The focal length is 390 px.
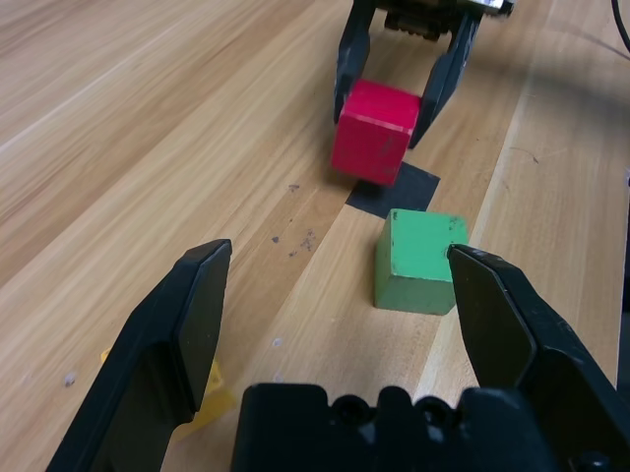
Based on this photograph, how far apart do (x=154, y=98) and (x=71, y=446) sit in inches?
11.52

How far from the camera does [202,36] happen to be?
1.146 feet

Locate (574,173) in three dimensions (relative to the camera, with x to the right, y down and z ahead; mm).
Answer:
(185, -47, 275)

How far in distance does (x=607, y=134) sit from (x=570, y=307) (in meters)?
0.17

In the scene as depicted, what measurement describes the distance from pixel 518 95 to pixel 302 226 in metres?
0.23

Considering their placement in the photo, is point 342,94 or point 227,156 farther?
point 227,156

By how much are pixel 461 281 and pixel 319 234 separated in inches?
5.08

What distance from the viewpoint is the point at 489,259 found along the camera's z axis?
10.6cm

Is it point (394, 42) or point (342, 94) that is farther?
point (394, 42)

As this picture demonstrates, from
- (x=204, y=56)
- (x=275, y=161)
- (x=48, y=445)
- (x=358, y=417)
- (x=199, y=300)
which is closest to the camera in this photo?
(x=358, y=417)

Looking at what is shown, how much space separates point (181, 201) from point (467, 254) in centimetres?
18.6

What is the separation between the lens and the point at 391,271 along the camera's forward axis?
0.18m

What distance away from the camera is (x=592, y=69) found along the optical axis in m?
0.35

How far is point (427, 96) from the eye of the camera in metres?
0.21

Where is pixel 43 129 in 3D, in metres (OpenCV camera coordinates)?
(-0.194, -0.079, 0.275)

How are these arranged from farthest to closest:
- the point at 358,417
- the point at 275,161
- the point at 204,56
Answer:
the point at 204,56 → the point at 275,161 → the point at 358,417

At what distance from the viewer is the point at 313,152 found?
0.900 ft

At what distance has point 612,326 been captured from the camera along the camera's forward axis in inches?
8.33

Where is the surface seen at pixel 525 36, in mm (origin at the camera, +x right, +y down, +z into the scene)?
(203, -197, 374)

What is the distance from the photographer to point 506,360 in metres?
0.09

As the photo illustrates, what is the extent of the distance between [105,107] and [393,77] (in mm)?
230

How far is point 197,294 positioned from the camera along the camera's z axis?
88mm

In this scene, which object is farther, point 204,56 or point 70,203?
point 204,56
